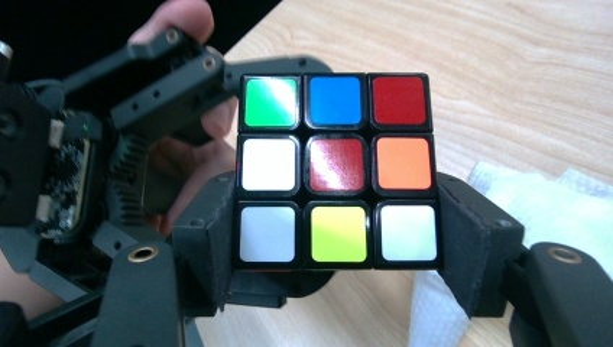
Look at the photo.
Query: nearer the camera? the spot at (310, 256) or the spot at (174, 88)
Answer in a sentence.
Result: Of the spot at (310, 256) and the spot at (174, 88), nearest the camera position is the spot at (310, 256).
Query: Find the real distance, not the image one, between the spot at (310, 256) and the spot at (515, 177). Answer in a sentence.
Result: The actual distance between the spot at (310, 256) and the spot at (515, 177) is close to 160 millimetres.
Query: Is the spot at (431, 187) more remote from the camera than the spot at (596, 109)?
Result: nope
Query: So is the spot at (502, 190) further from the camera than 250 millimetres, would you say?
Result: nope
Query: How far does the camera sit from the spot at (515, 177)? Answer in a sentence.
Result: Relative to the camera, the spot at (515, 177) sits at a depth of 183 millimetres.
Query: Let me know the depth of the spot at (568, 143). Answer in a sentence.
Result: In this image, the depth of the spot at (568, 143) is roughly 180 millimetres.
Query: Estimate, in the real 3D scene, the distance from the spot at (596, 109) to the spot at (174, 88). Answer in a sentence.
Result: A straight line from the spot at (596, 109) to the spot at (174, 88) would be 228 millimetres long.
